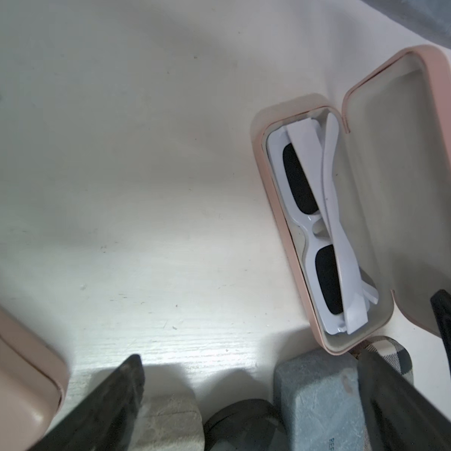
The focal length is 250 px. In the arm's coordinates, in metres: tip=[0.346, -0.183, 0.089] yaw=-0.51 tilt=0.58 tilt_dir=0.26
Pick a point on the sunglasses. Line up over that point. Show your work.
Sunglasses: at (312, 223)
Where the gripper would land: (204, 294)
Offset right in the picture ≈ 0.082 m
Offset up in the picture ≈ 0.042 m
Picture right, in the arm's axes = (cos(yaw), sin(yaw)) = (cos(-0.51), sin(-0.51)) = (0.873, -0.488)
Picture up, in the arm's axes = (-sin(yaw), cos(yaw)) = (0.488, 0.873)
Move = offset right × picture right + offset up × picture up = 0.082 × (0.873, -0.488) + 0.042 × (0.488, 0.873) = (0.092, -0.003) m
Target = tip + move = (0.346, -0.183) + (0.092, -0.003) = (0.438, -0.186) m
Length of the move = √(0.092² + (-0.003)²) = 0.092 m
Lined up before the move (within 0.02 m)? 0.092 ≥ 0.02, so no
